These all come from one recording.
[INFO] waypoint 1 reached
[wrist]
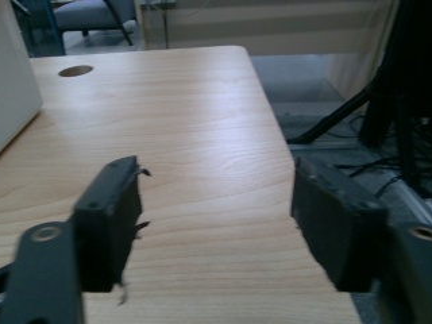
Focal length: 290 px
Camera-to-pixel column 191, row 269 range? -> 0.145 m
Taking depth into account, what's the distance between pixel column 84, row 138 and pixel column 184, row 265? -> 0.161 m
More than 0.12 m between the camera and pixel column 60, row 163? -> yes
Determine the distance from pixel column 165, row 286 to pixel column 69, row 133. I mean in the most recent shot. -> 0.185 m
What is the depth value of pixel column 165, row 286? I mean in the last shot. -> 0.138 m
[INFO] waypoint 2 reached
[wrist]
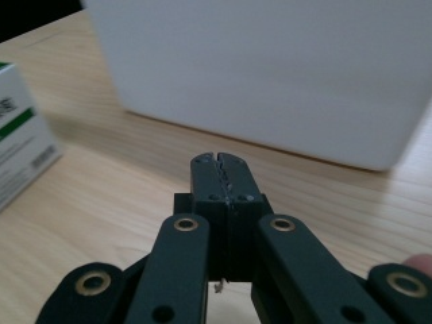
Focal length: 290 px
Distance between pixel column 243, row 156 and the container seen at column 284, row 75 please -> 0.062 m
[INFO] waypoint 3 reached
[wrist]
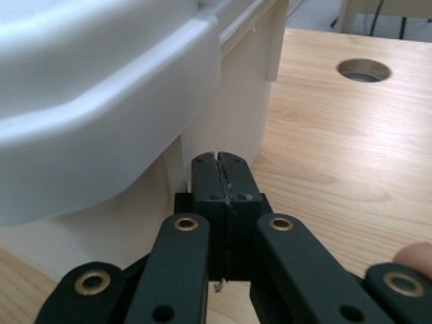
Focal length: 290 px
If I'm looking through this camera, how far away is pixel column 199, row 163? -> 0.102 m
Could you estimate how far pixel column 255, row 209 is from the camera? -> 0.079 m
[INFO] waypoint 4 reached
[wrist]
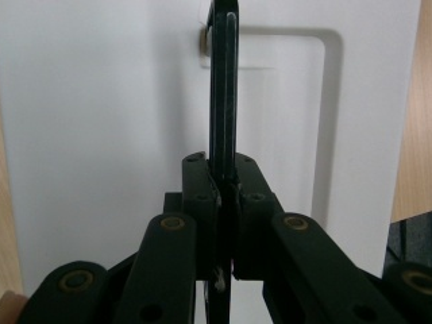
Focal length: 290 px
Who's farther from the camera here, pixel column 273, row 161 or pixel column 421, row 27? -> pixel column 421, row 27
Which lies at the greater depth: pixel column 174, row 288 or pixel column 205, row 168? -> pixel column 205, row 168
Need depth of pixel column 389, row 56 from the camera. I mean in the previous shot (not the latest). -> 0.324 m
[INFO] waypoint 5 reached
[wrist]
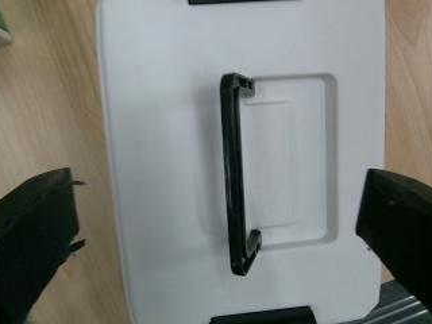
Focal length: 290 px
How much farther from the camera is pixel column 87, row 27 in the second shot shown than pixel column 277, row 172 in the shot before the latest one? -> 0.293 m
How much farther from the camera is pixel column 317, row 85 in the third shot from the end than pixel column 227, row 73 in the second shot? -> 0.109 m
